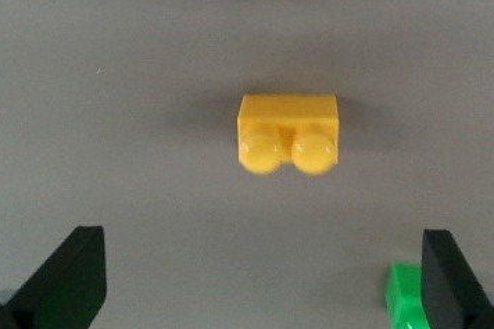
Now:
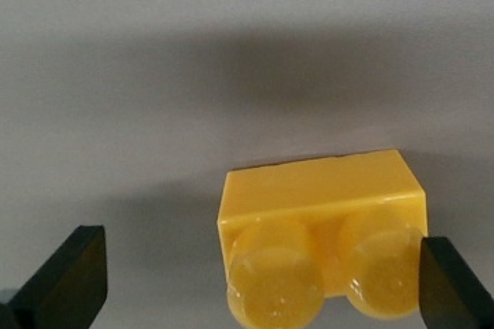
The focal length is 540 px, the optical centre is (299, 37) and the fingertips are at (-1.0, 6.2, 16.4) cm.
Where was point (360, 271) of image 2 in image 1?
[301, 150]
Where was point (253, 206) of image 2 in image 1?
[255, 114]
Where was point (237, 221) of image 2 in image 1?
[247, 120]
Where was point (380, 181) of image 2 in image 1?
[319, 110]
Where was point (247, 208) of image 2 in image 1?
[252, 115]
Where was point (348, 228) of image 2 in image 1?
[298, 131]
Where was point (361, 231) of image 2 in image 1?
[304, 133]
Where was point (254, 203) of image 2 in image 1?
[256, 112]
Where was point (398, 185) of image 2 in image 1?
[327, 114]
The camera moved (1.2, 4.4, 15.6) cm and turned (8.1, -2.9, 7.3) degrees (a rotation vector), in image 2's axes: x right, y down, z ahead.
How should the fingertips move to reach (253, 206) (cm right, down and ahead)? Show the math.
In image 1: (255, 114)
Lens distortion: small
With the camera's turn undone = (255, 114) rotated by (-8.1, 2.9, -7.3) degrees = (297, 197)
Disparity in x = 297 - 253 = 44 px
Pixels from centre = 297 - 299 = -2 px
Depth = (focal length * move right - pixels from centre * move ahead) / disparity = (540 * 1.2 - (-2) * 15.6) / 44 = (648 - (-31.2)) / 44 = 679.2 / 44 = 15.4 cm
Right of the camera = (x - centre x) * depth / focal length = (253 - 299) * 15.4 / 540 = -1.3 cm
Down from the camera = (y - centre y) * depth / focal length = (206 - 37) * 15.4 / 540 = 4.8 cm
Offset = (right, down, depth) - fingertips = (-1.3, 4.8, 15.4) - (-1.0, 6.2, 16.4) = (-0.3, -1.4, -1.0) cm
If I closed now, would that point be between the fingertips? maybe
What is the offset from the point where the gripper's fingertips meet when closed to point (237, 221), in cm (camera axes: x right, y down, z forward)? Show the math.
In image 1: (247, 120)
Lens distortion: small
With the camera's turn undone = (247, 120) rotated by (-8.1, 2.9, -7.3) degrees = (289, 204)
Disparity in x = 289 - 237 = 52 px
Pixels from centre = 289 - 299 = -10 px
Depth = (focal length * move right - pixels from centre * move ahead) / disparity = (540 * 1.2 - (-10) * 15.6) / 52 = (648 - (-156)) / 52 = 804 / 52 = 15.5 cm
Right of the camera = (x - centre x) * depth / focal length = (237 - 299) * 15.5 / 540 = -1.8 cm
Down from the camera = (y - centre y) * depth / focal length = (221 - 37) * 15.5 / 540 = 5.3 cm
Offset = (right, down, depth) - fingertips = (-1.8, 5.3, 15.5) - (-1.0, 6.2, 16.4) = (-0.8, -0.9, -0.9) cm
If I closed now, would that point be between the fingertips? maybe
